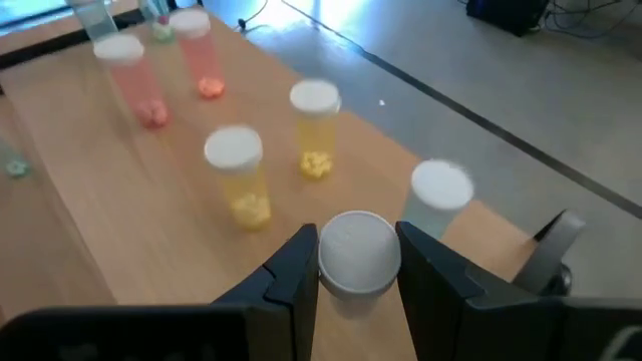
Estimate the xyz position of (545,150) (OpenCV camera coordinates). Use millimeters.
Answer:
(1110, -153, 1645)

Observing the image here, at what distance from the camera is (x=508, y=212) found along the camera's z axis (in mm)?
1421

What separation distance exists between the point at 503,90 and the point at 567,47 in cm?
78.0

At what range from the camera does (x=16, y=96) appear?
26.3 centimetres

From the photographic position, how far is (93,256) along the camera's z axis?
0.182m

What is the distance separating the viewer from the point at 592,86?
77.43 inches

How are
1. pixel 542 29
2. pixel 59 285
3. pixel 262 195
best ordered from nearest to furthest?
pixel 262 195 → pixel 59 285 → pixel 542 29

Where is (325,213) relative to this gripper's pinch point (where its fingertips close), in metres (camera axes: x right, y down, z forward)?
(-0.012, 0.002, 0.095)

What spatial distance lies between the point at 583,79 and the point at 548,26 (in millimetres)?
668

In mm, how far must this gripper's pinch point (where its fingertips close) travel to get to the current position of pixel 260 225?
98

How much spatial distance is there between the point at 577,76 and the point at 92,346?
8.679 feet

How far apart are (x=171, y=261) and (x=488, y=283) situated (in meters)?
0.169

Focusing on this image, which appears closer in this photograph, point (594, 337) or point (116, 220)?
point (594, 337)

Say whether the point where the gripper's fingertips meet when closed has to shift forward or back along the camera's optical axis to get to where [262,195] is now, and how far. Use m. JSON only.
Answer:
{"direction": "forward", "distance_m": 0.068}

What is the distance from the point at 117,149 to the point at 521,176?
1694mm

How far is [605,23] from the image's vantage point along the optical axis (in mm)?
2439

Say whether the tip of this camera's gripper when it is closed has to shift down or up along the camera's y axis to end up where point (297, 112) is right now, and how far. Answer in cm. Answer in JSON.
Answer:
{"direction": "up", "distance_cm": 5.5}

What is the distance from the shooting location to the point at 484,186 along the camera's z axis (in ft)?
4.945

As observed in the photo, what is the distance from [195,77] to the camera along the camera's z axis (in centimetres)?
25.7

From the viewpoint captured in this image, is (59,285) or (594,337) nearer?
(594,337)

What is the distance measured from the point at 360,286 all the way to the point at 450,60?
2329 mm

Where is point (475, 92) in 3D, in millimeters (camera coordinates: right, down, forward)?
(879, -523, 1920)

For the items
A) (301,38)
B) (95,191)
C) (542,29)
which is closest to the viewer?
(95,191)

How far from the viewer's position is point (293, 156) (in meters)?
0.232

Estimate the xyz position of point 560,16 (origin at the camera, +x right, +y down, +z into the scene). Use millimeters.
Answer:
(1809, -1281, 2502)

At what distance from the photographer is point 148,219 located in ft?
0.647
